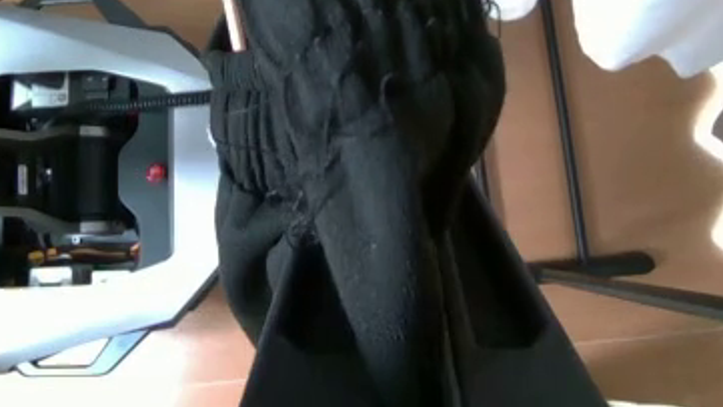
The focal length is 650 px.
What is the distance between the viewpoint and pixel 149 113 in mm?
960

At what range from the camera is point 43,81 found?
967 millimetres

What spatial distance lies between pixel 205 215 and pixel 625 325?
74.4 cm

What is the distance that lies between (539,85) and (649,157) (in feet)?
0.720

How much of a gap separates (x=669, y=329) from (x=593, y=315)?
13.1 cm

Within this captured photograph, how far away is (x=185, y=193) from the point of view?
3.059 feet

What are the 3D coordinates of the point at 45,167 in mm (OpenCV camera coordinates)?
(-481, -55, 962)

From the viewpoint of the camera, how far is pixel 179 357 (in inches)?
46.89

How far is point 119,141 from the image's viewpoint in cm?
98.2

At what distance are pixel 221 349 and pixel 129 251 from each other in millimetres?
292

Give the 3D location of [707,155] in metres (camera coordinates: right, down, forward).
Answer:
(0.580, -0.081, 1.096)

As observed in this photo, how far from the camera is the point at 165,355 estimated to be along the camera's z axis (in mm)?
1192

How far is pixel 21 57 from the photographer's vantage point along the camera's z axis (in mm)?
940

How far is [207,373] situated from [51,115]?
0.534 metres

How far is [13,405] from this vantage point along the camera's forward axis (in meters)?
1.197

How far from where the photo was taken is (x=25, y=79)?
0.968 meters

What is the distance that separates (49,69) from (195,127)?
0.243m

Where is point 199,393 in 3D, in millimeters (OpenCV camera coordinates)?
(-298, 348, 1189)
